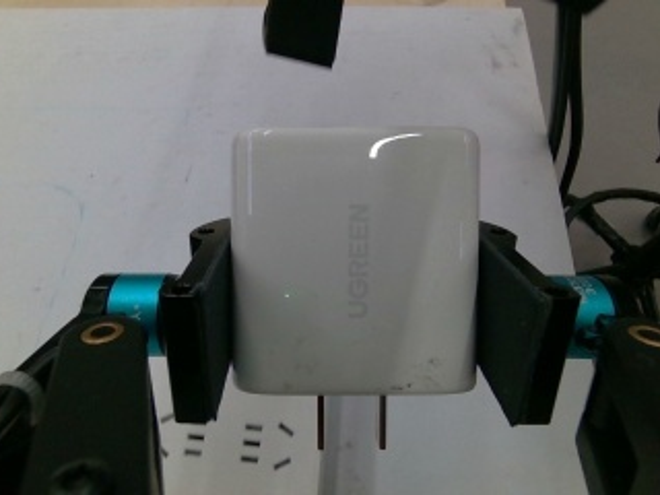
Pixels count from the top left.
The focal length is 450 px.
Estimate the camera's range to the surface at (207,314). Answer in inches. 2.6in
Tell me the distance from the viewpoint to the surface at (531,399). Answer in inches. 2.7in
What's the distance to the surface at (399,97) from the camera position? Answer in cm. 32.2cm
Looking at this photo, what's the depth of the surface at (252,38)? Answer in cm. 35.8cm
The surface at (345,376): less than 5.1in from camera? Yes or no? Yes
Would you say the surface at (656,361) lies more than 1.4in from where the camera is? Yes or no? Yes
